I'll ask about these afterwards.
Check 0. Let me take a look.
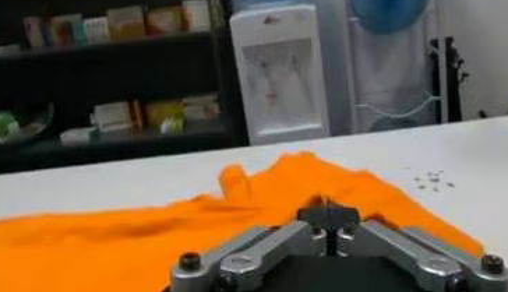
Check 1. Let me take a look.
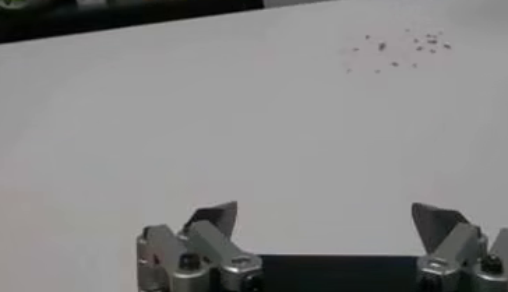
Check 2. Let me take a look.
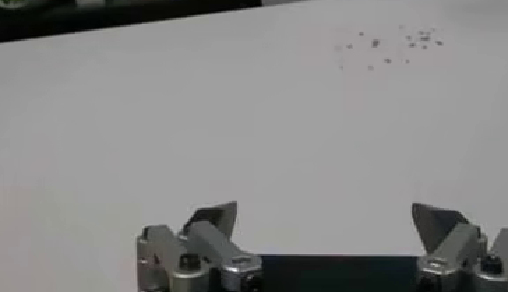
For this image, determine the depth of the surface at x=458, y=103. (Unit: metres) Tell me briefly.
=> Maybe 0.38 m.
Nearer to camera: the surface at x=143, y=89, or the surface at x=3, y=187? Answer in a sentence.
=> The surface at x=3, y=187 is closest.
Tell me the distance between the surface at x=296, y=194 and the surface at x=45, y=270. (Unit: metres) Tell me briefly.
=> Around 0.19 m.
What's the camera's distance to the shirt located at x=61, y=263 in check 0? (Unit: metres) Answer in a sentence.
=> The depth is 0.44 m.
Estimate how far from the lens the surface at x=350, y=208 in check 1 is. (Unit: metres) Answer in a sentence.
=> It's roughly 0.33 m from the lens.
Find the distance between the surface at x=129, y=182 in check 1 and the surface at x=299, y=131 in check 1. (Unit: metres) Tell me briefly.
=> Roughly 0.15 m.
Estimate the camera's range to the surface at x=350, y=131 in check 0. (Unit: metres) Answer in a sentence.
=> It's roughly 2.05 m from the lens.
